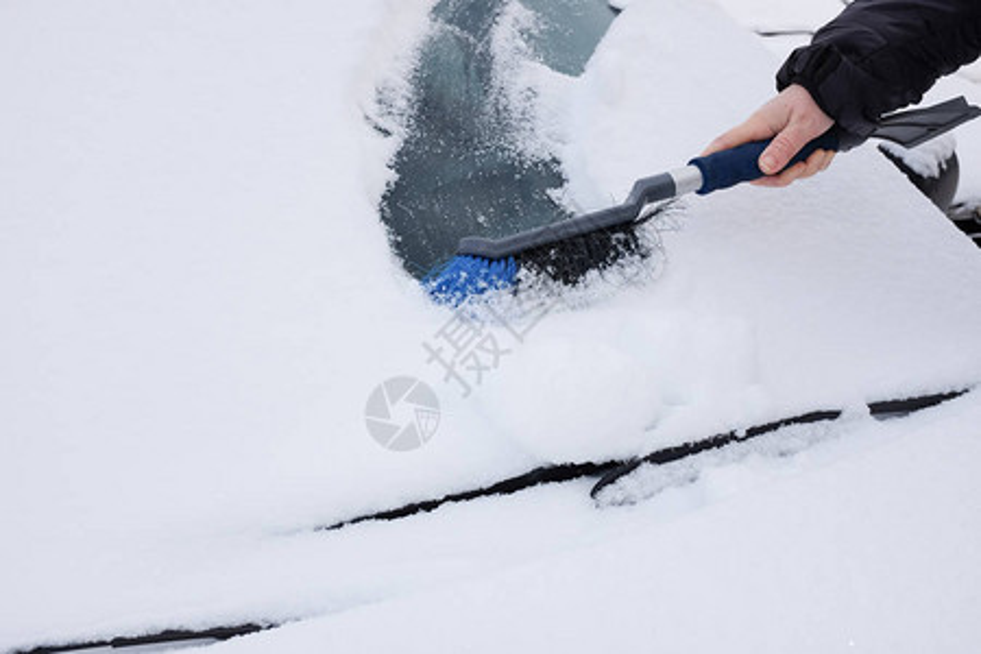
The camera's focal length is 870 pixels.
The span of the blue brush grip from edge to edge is twenty-eight millimetres.
